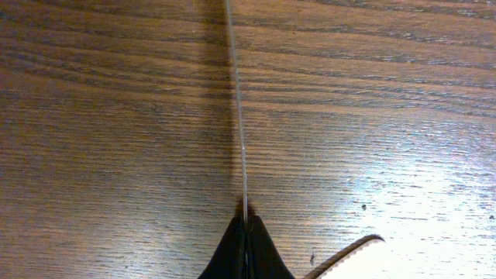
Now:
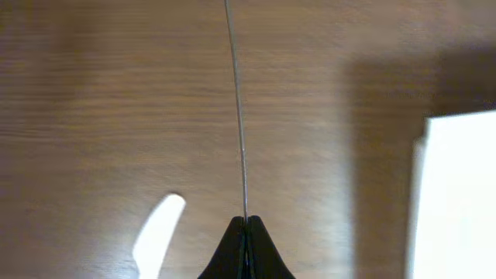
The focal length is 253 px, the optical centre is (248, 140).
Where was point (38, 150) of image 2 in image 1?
[91, 113]
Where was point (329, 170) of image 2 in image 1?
out of view
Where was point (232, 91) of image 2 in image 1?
out of view
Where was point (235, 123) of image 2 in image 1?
out of view
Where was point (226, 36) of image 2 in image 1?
out of view
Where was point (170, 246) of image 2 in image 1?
out of view
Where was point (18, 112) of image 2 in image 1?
[53, 11]
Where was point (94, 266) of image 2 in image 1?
out of view
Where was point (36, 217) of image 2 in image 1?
[72, 252]
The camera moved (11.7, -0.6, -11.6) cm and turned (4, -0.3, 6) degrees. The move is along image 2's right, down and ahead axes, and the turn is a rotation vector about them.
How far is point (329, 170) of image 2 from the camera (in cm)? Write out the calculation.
Same point in image 1: out of view, so can't triangulate
Depth ≈ 21.8 cm
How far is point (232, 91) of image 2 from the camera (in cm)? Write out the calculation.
Same point in image 1: out of view, so can't triangulate
Depth ≈ 19.7 cm
